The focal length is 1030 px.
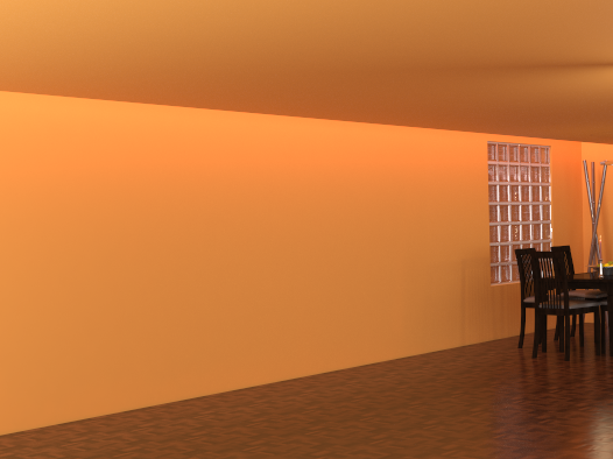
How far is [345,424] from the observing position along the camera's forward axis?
5.32 meters

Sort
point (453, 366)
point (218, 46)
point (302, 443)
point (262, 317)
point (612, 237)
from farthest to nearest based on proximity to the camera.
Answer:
point (612, 237)
point (453, 366)
point (262, 317)
point (302, 443)
point (218, 46)

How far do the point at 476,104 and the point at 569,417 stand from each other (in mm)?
1896

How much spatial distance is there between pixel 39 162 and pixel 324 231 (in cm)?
228

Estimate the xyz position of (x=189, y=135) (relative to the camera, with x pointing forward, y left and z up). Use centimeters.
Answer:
(640, 71, 57)

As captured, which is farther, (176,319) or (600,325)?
(600,325)

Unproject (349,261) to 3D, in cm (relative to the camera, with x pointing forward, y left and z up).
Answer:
(746, -31, -23)

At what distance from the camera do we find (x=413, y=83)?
5037mm

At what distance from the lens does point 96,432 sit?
212 inches

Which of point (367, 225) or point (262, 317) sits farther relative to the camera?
point (367, 225)

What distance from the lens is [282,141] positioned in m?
6.99

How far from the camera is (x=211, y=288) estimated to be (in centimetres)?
650

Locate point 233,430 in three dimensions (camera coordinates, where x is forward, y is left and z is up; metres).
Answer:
(5.29, 0.37, -1.03)

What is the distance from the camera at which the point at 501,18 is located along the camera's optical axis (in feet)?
11.4

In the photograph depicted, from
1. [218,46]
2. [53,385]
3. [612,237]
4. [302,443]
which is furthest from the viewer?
[612,237]

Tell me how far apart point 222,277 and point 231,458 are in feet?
6.74

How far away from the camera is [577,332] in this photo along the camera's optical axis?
30.1 feet

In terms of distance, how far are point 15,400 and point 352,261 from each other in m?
2.80

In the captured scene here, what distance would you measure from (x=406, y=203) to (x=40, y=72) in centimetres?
399

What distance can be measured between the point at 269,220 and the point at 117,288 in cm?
129

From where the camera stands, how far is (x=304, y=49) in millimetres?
4015

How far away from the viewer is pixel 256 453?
4.72 meters

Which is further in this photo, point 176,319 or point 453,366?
point 453,366
